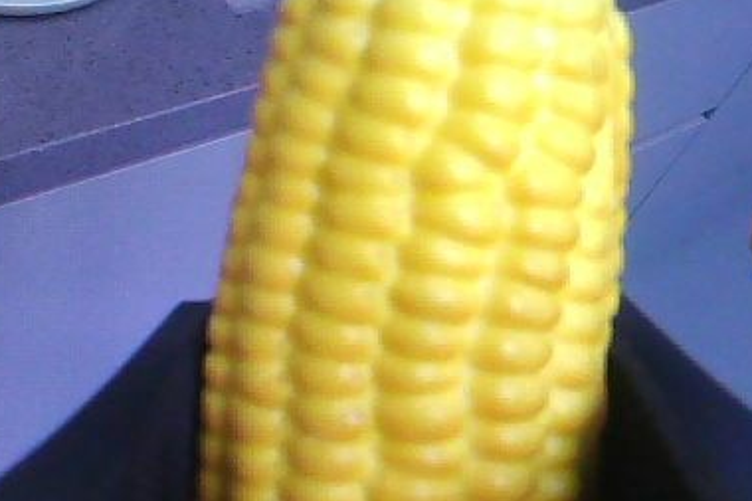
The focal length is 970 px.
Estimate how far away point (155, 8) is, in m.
0.712
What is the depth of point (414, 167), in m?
0.087
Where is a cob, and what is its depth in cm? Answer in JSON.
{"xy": [422, 268], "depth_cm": 8.7}
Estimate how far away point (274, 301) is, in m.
0.091
